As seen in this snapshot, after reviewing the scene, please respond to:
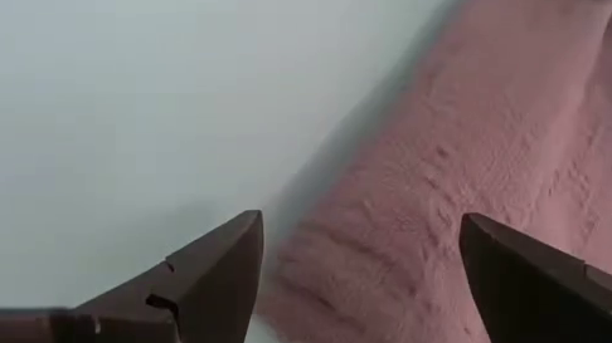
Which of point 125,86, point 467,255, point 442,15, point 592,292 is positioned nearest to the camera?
point 592,292

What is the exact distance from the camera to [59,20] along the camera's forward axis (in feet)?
0.445

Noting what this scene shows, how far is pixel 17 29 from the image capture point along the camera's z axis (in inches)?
5.16

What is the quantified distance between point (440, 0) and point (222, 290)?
0.595 ft

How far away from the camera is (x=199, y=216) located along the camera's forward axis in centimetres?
14.5

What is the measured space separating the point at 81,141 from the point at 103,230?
3.0 centimetres

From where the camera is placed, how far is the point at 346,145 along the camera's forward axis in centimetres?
16.8

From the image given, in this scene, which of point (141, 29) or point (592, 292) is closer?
point (592, 292)

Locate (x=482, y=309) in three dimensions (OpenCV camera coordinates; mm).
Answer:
(41, 32, 92)

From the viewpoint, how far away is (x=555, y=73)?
0.172 m

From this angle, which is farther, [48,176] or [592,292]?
[48,176]

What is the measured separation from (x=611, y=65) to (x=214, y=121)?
0.616 ft

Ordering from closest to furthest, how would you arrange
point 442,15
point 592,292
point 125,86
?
point 592,292 → point 125,86 → point 442,15

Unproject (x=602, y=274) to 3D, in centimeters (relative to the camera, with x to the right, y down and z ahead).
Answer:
(5.0, 1.8, 6.7)

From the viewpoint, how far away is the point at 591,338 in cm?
6.0

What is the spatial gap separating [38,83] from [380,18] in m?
0.137

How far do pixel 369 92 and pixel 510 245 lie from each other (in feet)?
0.353

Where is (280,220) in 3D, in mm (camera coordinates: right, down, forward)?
(-10, 18, 155)

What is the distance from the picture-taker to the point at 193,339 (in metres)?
0.066

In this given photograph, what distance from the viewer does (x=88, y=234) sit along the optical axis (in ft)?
0.433

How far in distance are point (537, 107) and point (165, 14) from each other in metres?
0.153

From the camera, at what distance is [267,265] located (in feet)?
0.483

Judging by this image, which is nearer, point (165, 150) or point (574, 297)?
point (574, 297)
